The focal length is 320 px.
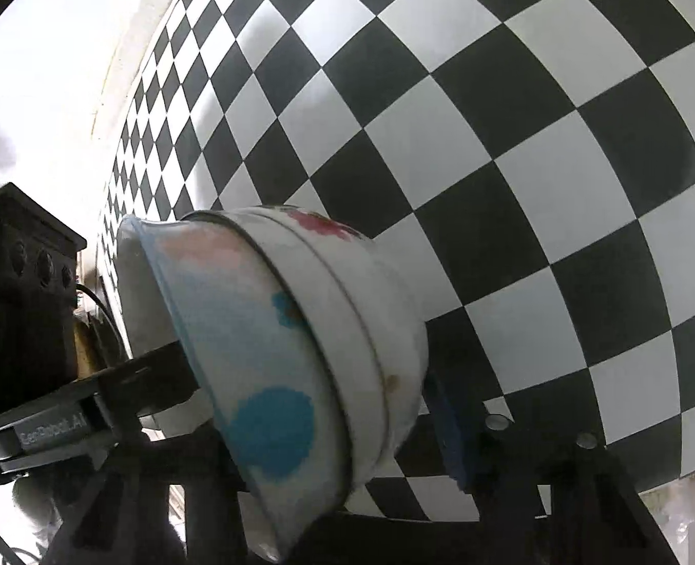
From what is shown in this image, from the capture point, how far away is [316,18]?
12.9 centimetres

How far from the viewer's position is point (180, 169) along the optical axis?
0.798 ft

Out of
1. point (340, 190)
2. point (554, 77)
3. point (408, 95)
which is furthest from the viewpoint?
point (340, 190)

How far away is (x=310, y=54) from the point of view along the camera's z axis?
13.8 cm

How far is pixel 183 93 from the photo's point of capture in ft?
0.719

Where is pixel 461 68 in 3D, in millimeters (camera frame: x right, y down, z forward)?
(44, -85, 100)

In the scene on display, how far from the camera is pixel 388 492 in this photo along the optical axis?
0.614 feet

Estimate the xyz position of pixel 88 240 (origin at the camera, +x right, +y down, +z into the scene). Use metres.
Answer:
(-0.630, -0.100, 0.582)

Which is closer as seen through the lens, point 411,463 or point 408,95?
point 408,95

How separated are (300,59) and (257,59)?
40 mm

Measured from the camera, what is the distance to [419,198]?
0.423ft

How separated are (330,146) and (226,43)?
0.453 feet

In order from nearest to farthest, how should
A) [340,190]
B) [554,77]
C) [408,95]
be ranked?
1. [554,77]
2. [408,95]
3. [340,190]

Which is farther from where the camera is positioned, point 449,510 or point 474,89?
point 449,510

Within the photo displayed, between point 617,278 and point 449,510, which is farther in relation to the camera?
point 449,510

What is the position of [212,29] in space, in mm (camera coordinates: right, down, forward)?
(-111, -201, 179)

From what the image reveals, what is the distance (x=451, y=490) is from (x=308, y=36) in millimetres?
271

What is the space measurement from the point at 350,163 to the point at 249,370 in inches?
4.30

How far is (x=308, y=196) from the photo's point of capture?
0.163 metres

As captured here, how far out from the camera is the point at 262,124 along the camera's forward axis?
0.559ft

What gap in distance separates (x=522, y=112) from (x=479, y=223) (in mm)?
48

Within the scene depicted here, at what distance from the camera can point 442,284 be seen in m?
0.133

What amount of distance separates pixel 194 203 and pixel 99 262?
23.62 inches
